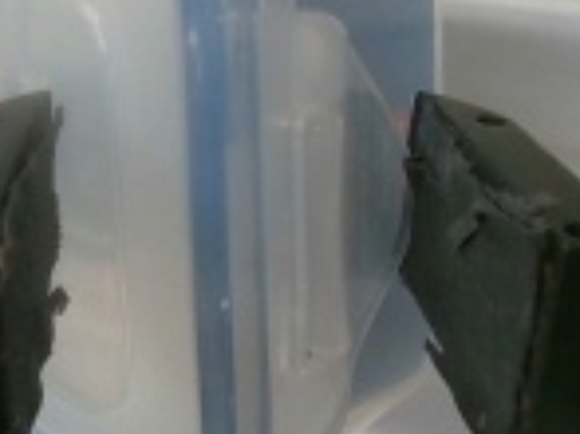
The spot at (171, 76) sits 3.4 in from the camera.
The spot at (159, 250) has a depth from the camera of 3.7 in.
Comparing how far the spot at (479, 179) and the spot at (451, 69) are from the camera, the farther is the spot at (451, 69).
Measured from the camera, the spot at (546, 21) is 8.6 in away.
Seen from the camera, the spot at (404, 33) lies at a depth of 4.9 in.
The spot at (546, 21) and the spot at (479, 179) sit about 5.6 in from each other.
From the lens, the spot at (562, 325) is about 3.1 in away.
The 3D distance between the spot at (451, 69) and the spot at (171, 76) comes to 5.9 in.
